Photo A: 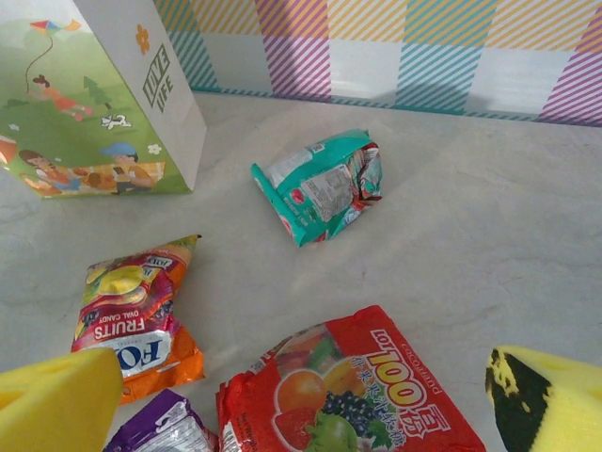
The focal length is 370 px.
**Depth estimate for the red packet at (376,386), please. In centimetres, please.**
I'd estimate 25.9 cm.

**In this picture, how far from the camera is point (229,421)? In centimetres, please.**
Depth: 26.4 cm.

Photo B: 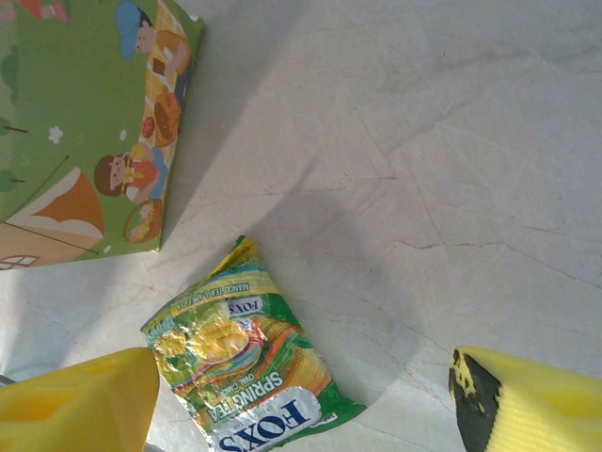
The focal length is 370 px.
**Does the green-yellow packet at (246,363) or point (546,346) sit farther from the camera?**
The green-yellow packet at (246,363), by depth.

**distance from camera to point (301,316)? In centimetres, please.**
About 29.2 cm from the camera.

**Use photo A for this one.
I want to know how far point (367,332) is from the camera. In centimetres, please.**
29.2 cm or so.

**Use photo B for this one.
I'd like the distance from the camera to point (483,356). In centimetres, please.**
I'd estimate 8.2 cm.

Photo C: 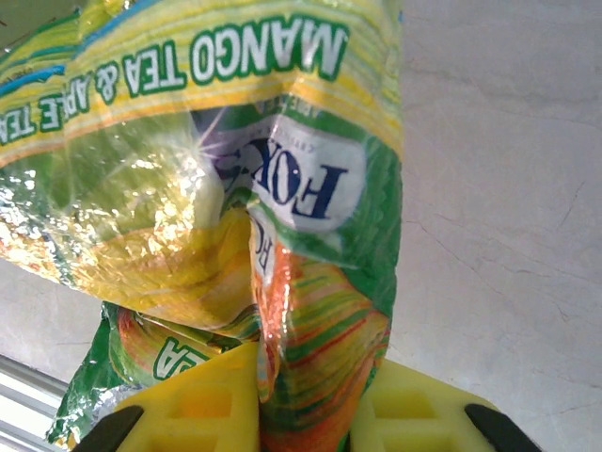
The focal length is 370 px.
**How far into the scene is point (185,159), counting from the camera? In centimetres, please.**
Estimated at 6.0 cm.

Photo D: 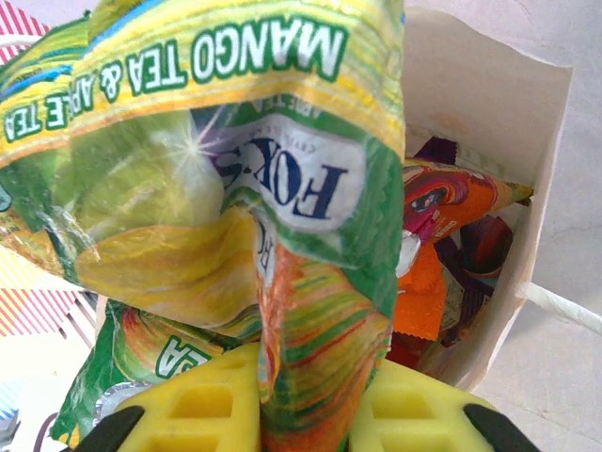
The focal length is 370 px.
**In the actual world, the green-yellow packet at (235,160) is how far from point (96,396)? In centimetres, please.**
Looks like 9.0 cm.

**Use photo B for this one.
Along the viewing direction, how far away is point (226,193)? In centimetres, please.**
Close to 31.2 cm.

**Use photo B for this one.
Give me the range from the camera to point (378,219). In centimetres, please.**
It's 26.9 cm away.

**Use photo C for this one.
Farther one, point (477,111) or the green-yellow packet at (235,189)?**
point (477,111)

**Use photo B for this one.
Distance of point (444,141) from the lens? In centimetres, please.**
Its depth is about 25.1 cm.

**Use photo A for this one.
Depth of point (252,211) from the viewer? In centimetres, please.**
42.6 cm.

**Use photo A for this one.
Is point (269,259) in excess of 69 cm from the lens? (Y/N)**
N

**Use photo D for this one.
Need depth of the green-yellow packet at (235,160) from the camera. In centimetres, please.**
Somewhere near 6.1 cm.

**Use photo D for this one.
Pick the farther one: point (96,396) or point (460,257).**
Point (460,257) is the farther one.

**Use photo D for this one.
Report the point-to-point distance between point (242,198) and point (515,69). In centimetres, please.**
roughly 11.8 cm

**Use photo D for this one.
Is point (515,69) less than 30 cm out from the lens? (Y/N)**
Y

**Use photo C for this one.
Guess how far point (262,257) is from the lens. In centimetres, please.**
Approximately 6.1 cm.

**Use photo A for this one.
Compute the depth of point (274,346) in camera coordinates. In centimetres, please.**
Its depth is about 34.4 cm.

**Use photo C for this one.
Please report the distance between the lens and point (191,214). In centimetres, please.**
Roughly 6.4 cm from the viewpoint.

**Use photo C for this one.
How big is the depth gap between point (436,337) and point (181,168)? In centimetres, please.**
By about 24.4 cm.

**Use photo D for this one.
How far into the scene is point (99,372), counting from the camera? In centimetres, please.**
Close to 10.9 cm.

